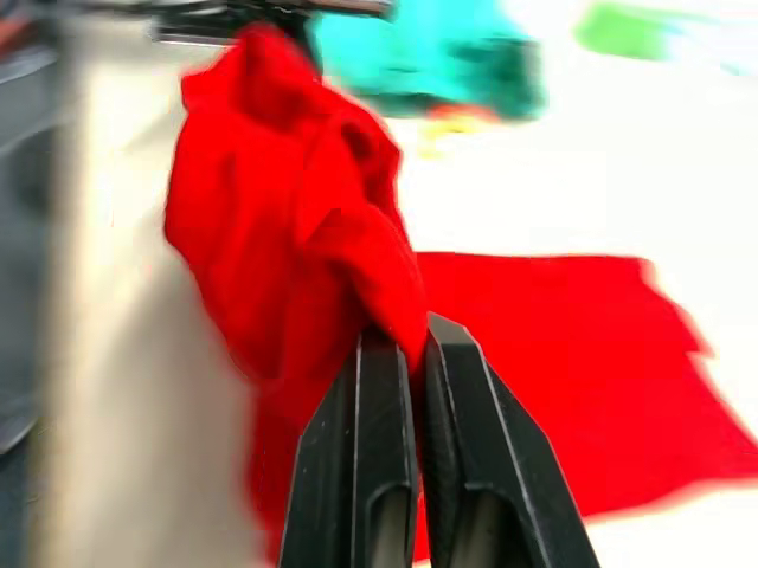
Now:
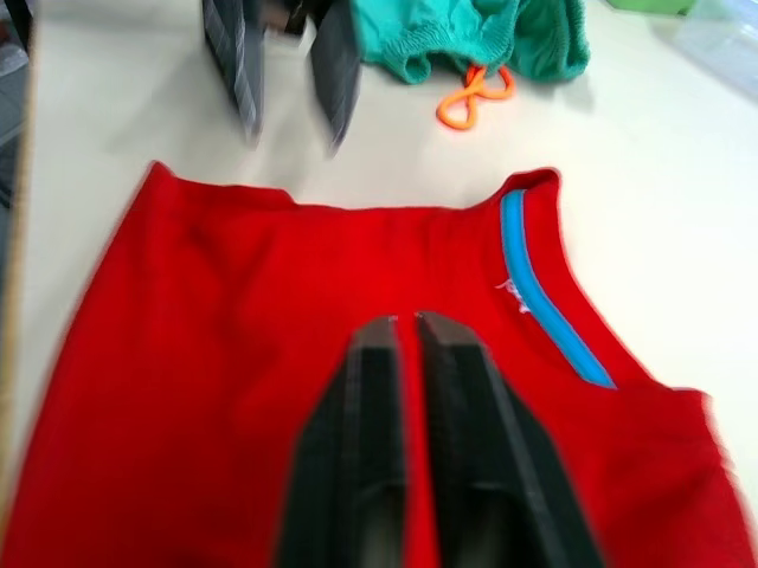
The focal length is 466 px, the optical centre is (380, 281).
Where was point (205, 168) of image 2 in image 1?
hidden
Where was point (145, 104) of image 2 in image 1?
[146, 129]
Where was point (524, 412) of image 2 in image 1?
on the gripper
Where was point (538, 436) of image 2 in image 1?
on the gripper
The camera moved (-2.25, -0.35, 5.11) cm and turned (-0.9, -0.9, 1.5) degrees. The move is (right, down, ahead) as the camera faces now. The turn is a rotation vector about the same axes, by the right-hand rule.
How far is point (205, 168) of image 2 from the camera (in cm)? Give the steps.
In image 1: hidden, so can't triangulate
Depth by eye ~ 22.7 cm
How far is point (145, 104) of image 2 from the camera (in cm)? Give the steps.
In image 1: (146, 129)
Lens distortion: small
With the camera's turn undone = (146, 129) rotated by (0.9, 0.9, -1.5) degrees = (150, 128)
Parallax in y = 128 - 104 = 24 px
Pixels from centre = 128 - 281 = -153 px
Depth = (focal length * move down - pixels from centre * move ahead) / parallax = (466 * (-0.35) - (-153) * 5.11) / 24 = (-163.1 - (-781.83)) / 24 = 618.73 / 24 = 25.8 cm
